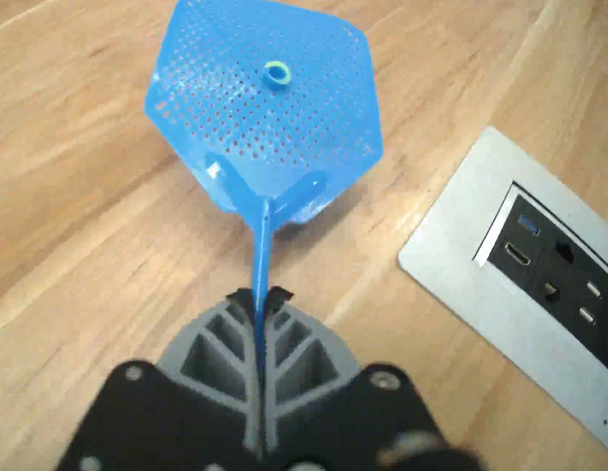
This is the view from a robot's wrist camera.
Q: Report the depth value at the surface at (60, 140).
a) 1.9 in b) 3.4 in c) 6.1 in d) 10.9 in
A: c) 6.1 in
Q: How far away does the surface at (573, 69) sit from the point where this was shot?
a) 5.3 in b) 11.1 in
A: b) 11.1 in
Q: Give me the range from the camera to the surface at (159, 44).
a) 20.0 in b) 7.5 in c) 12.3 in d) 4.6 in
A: b) 7.5 in
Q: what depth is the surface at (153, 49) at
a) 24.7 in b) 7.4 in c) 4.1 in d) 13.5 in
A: b) 7.4 in
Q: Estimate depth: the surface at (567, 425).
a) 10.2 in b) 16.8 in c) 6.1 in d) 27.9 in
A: c) 6.1 in
